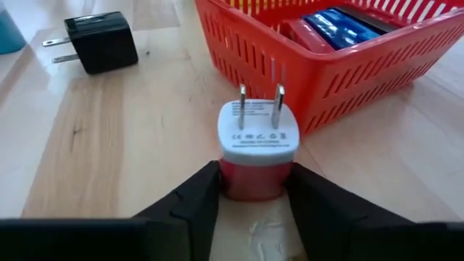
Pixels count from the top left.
depth to the black cube-shaped charger	14.5 cm
the small pink-and-white plug adapter width across	2.5 cm
est. length of the small pink-and-white plug adapter	4.1 cm
the small pink-and-white plug adapter camera range	7.0 cm
distance from the black cube-shaped charger at pixel (x=101, y=43) to the small pink-and-white plug adapter at pixel (x=258, y=148)	13.0 cm
